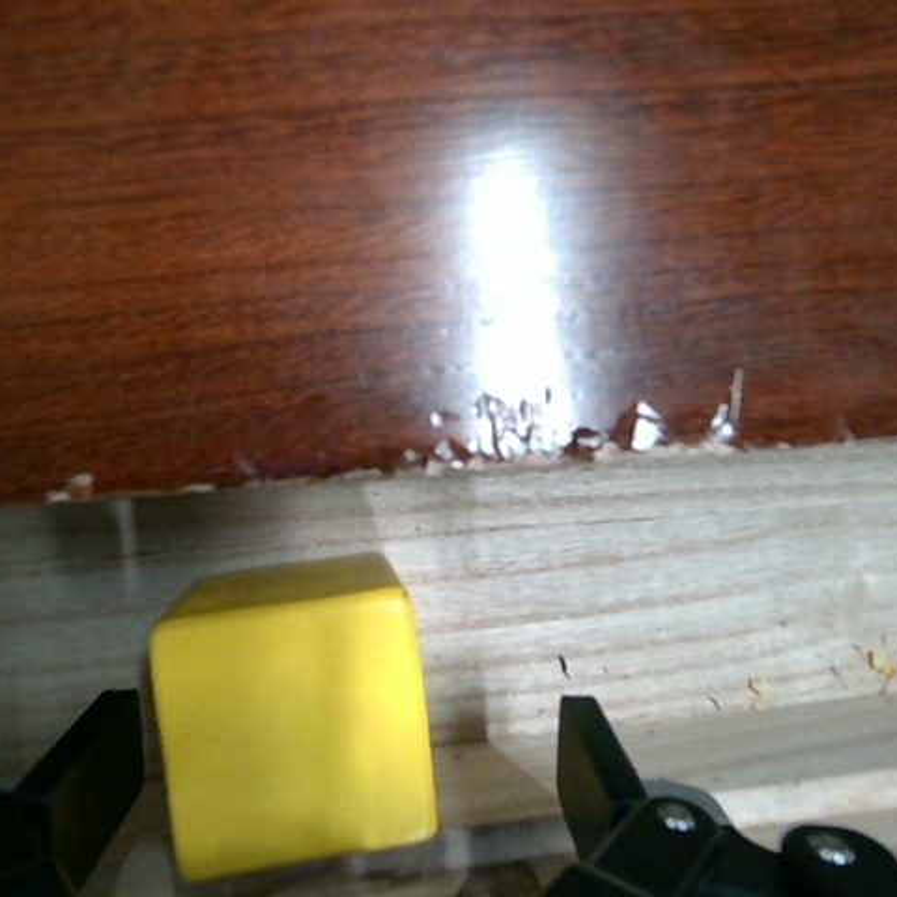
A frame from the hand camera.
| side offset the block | left: 12 mm |
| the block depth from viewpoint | 138 mm |
